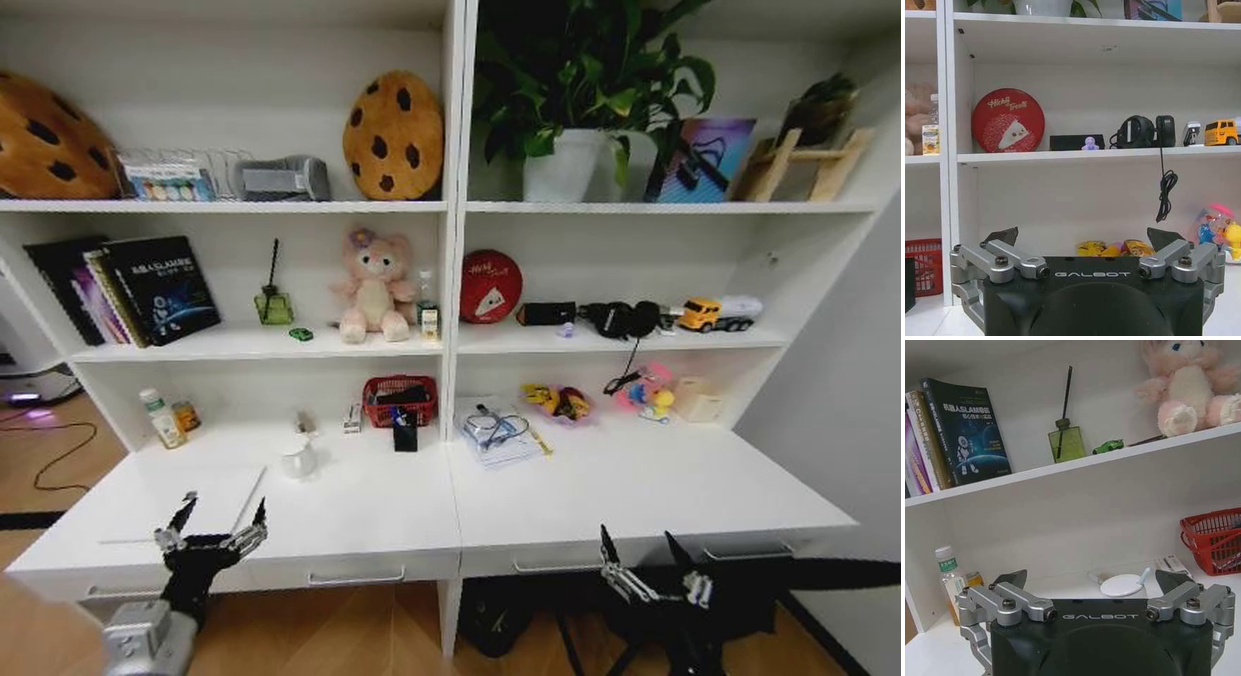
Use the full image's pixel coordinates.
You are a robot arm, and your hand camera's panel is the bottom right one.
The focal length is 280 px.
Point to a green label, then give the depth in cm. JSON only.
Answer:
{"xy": [947, 570], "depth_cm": 67.6}

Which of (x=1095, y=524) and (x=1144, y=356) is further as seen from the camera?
(x=1095, y=524)

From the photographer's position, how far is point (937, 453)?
646 mm

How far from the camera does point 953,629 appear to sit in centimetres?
68.1

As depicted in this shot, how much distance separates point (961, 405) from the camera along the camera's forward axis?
0.700m

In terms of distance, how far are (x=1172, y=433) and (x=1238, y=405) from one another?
132 mm

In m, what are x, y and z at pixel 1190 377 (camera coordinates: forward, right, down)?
(0.611, 0.261, -0.289)

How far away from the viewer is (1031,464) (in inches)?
30.45

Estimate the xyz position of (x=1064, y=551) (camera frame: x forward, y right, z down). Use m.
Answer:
(0.847, -0.027, 0.135)

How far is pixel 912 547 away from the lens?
71.5cm

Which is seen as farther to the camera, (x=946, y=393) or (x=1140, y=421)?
(x=1140, y=421)

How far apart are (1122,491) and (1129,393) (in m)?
0.261

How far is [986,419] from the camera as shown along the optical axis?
75.6 centimetres

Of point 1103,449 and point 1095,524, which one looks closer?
point 1103,449

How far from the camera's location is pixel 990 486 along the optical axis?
1.732ft

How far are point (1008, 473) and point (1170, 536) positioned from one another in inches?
19.29

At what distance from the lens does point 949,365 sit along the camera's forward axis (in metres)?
0.727

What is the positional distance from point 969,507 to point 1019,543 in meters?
0.190
